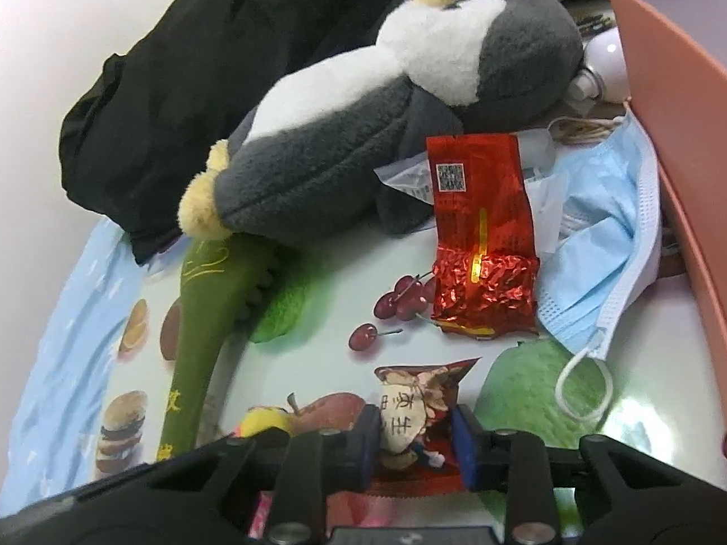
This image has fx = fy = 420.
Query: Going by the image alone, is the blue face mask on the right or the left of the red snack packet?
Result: right
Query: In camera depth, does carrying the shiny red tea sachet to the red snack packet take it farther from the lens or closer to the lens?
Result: closer
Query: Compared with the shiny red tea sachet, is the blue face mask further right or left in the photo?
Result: right
